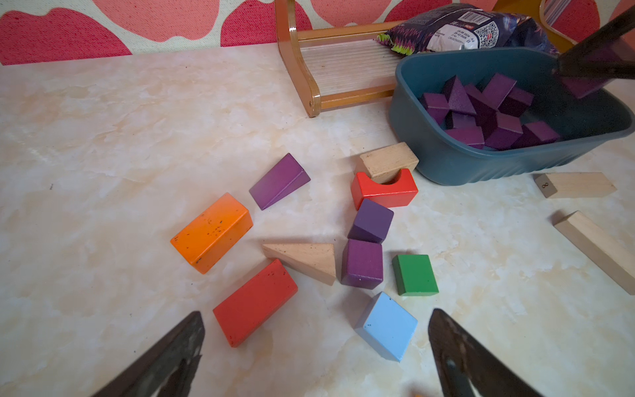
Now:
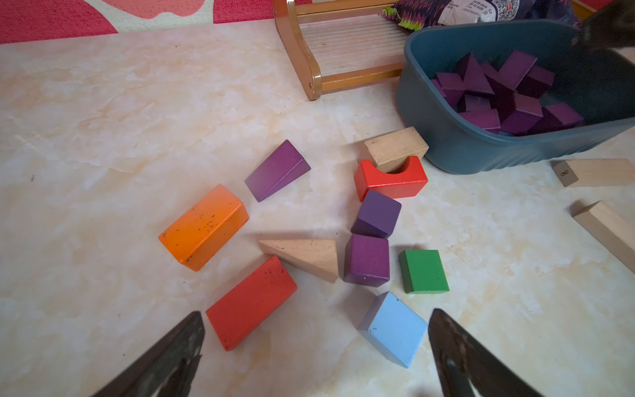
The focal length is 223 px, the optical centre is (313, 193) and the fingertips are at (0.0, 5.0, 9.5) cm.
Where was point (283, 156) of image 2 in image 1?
[285, 168]
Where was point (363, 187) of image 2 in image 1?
[359, 196]
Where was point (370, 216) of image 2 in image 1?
[365, 222]
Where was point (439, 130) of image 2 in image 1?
[428, 145]
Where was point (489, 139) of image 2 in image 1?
[472, 153]
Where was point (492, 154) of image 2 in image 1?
[477, 167]
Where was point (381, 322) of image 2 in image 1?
[375, 319]
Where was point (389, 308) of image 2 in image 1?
[382, 306]
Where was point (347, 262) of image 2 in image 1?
[344, 265]
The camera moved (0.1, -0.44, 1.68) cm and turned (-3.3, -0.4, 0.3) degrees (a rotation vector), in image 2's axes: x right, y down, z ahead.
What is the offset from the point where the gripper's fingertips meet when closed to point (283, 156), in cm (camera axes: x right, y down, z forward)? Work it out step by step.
Match in image 1: (285, 168)
Lens distortion: small
With the camera's turn undone = (285, 168) rotated by (3.3, 0.4, -0.3) degrees = (286, 155)
Parallax in x = 286 − 283 = 3 px, too small to triangulate
Depth ≈ 21.7 cm
Right of the camera ≈ -2.9 cm
Down from the camera ≈ -3.4 cm
From the fingertips = (right, down, depth) − fingertips = (-2.9, -3.4, 21.7) − (0.0, 5.0, 9.5) = (-2.9, -8.4, 12.2) cm
Would closing now pinch that exact spot? no
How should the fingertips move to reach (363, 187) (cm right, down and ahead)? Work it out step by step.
Match in image 1: (359, 196)
Lens distortion: small
With the camera's turn undone = (359, 196) rotated by (3.3, 0.4, -0.3) degrees = (361, 183)
Parallax in y = 183 − 187 = -4 px, too small to triangulate
Depth ≈ 20.7 cm
Right of the camera = (x − centre x) × depth / focal length = (363 − 313) × 20.7 / 223 = 4.6 cm
Down from the camera = (y − centre y) × depth / focal length = (187 − 193) × 20.7 / 223 = -0.6 cm
From the fingertips = (right, down, depth) − fingertips = (4.6, -0.6, 20.7) − (0.0, 5.0, 9.5) = (4.6, -5.6, 11.2) cm
Would closing now pinch that exact spot? no
